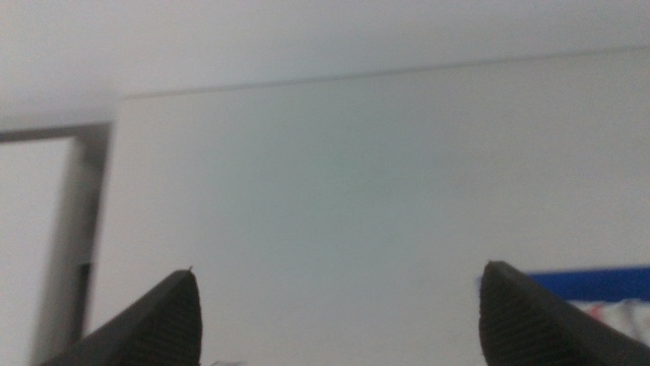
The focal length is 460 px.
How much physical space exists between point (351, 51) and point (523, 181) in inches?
9.77

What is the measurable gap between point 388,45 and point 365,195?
18.1cm

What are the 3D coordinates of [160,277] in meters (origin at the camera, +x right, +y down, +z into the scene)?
(-0.187, 0.102, 0.512)

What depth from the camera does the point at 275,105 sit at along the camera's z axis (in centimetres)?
60.2

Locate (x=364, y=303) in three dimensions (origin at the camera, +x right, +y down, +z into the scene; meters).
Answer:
(0.035, 0.120, 0.466)

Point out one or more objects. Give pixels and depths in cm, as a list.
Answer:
- mat [599, 282]: 44.3 cm

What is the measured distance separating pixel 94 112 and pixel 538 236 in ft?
1.945

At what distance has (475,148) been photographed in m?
0.532

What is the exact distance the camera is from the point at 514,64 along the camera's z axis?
577mm

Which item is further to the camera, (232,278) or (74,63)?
(74,63)

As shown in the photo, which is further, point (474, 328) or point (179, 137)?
point (179, 137)

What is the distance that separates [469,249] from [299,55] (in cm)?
29.9

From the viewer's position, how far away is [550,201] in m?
0.491

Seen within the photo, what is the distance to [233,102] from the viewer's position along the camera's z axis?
0.614 m

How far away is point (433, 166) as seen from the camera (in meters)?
0.529

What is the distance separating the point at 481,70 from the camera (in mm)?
580

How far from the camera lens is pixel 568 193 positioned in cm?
49.2

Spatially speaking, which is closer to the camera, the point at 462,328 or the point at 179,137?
the point at 462,328
